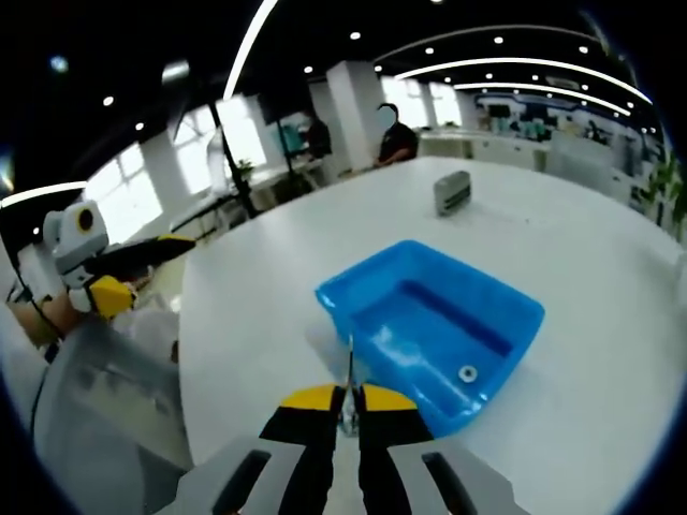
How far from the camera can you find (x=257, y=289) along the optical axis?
340 millimetres

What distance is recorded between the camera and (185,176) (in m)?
2.829

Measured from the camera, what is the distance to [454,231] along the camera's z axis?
1.152 feet

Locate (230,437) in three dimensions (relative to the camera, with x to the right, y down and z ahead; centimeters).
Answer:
(-10.6, 14.9, 14.5)

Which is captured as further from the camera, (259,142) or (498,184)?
(259,142)

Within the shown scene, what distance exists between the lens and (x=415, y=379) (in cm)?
16.7

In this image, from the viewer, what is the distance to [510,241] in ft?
0.945

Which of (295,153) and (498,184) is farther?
(295,153)

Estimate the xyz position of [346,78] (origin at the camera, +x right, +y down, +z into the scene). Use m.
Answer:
(-0.011, -3.137, 2.645)

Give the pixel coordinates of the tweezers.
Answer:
[350, 365]

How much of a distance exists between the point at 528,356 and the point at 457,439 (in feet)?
0.329

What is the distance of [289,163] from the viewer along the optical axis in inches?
65.72

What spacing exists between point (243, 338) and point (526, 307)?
0.300m

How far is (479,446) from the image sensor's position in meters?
0.104

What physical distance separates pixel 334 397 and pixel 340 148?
4613mm

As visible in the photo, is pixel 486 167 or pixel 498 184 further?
pixel 486 167

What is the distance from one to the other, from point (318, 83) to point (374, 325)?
4833mm

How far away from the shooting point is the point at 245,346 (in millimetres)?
242
